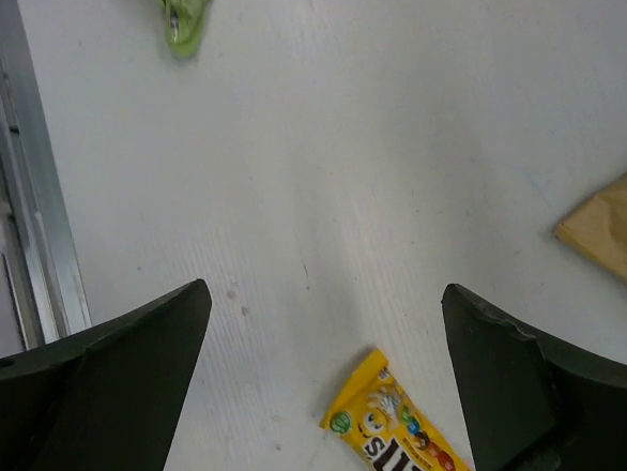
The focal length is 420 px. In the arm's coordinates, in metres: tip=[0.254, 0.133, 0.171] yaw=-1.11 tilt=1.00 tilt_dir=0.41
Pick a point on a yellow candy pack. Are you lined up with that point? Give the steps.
Yellow candy pack: pixel (371, 412)
Going straight down, the gripper lands at: (318, 292)
Gap right in the image ≈ 0.036 m
Gap up in the image ≈ -0.080 m
Image right, in the arm's axes = (cos(yaw), sin(yaw)) = (cos(-1.11), sin(-1.11)) = (0.445, -0.896)
Image up, in the arm's axes = (-sin(yaw), cos(yaw)) = (0.896, 0.445)
Move = gap right × image right + gap up × image up = 0.036 × (0.445, -0.896) + (-0.080) × (0.896, 0.445) = (-0.056, -0.068) m
Goal = tip + move = (0.254, 0.133) + (-0.056, -0.068) = (0.198, 0.065) m
Distance to move = √((-0.056)² + (-0.068)²) = 0.088 m
Lined up (within 0.02 m)? 0.088 ≥ 0.02, so no
